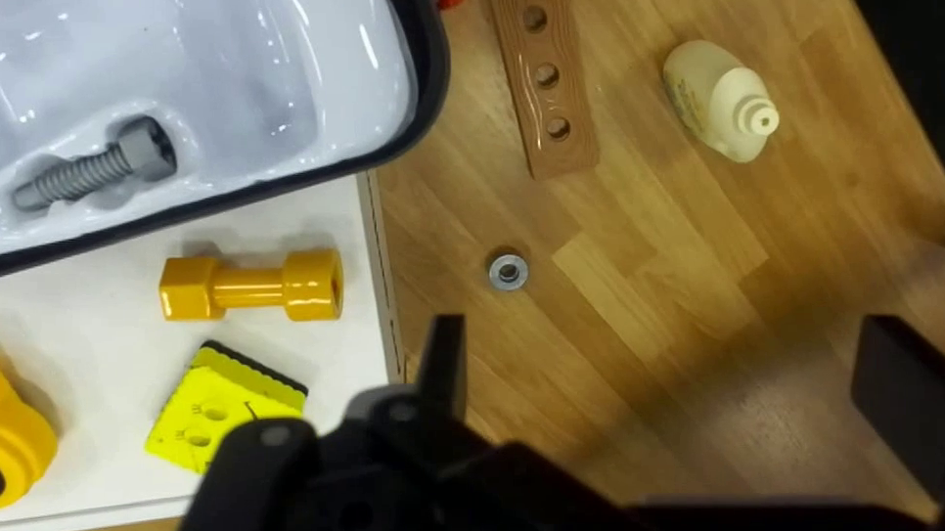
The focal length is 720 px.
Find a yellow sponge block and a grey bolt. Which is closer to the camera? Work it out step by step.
Yellow sponge block: at (217, 408), depth ≈ 31.4 cm
Grey bolt: at (101, 164), depth ≈ 23.8 cm
Depths: 23.8 < 31.4
Closer: grey bolt
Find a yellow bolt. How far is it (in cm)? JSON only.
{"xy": [251, 284], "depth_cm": 29.0}
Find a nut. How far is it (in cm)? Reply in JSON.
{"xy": [508, 273], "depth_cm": 45.5}
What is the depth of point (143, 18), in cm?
25.0
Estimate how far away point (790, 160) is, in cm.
45.0
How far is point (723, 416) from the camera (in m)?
0.526
